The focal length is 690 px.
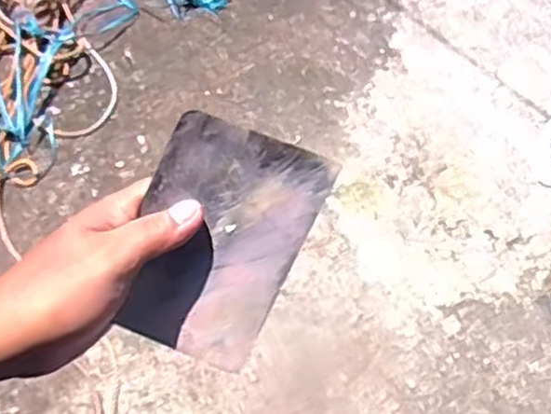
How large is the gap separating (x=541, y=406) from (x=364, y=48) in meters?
0.91

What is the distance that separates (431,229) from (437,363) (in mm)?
291

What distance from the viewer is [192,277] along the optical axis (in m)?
0.40

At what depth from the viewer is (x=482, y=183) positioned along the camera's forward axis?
1578mm

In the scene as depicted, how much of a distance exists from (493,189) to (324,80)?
47.5 cm

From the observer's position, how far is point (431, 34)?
5.669 feet

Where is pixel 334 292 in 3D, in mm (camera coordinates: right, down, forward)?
(127, 183, 1486)

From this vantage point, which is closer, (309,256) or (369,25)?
(309,256)

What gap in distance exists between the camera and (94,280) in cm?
34.0

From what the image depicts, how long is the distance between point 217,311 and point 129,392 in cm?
104.8

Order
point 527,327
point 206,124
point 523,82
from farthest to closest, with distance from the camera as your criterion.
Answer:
point 523,82 → point 527,327 → point 206,124

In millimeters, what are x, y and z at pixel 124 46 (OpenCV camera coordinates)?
(-378, -401, 1718)

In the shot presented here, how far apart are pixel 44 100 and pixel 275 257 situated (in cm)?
136.8

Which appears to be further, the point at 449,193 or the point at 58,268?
the point at 449,193

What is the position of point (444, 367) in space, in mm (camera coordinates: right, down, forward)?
(352, 335, 1440)

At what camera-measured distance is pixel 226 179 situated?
15.13 inches

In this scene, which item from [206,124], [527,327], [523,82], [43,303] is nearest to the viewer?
[43,303]

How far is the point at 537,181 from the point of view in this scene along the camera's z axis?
157.6cm

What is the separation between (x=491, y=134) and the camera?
5.312 feet

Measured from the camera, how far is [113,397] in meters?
1.37

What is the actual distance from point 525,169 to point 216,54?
0.79 metres

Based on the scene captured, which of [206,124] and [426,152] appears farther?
[426,152]

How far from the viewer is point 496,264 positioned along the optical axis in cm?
152.1
